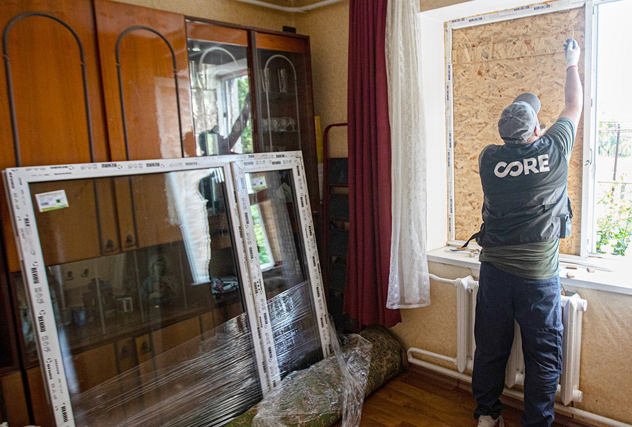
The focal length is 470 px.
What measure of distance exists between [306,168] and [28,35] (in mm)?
1683

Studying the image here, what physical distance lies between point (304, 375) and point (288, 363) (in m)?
0.15

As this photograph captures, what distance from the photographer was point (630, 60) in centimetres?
223

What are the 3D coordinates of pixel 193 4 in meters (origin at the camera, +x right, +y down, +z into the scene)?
(-0.75, -1.30, 3.06)

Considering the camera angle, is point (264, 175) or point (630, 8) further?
point (264, 175)

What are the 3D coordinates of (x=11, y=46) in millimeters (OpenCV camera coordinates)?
(-1271, -701, 2140)

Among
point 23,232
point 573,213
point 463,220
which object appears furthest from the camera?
point 463,220

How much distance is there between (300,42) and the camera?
3219 millimetres

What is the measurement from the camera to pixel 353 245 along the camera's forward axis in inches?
121

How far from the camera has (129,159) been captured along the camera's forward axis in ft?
8.16

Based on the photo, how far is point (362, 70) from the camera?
2915 millimetres

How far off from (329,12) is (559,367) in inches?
104

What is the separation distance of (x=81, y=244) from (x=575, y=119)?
7.70ft

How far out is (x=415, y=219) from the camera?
108 inches

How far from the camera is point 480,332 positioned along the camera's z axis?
7.61 ft

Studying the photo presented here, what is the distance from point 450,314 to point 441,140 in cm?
110

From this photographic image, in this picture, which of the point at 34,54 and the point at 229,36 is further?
the point at 229,36

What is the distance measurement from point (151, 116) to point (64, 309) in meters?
1.02

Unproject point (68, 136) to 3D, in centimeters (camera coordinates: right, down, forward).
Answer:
(-112, -35, 230)

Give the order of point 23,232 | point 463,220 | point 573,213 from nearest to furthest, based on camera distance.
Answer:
1. point 23,232
2. point 573,213
3. point 463,220

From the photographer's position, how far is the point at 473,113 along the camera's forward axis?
9.37 ft

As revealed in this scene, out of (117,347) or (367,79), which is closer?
(117,347)

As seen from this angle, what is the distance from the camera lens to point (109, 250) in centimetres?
238
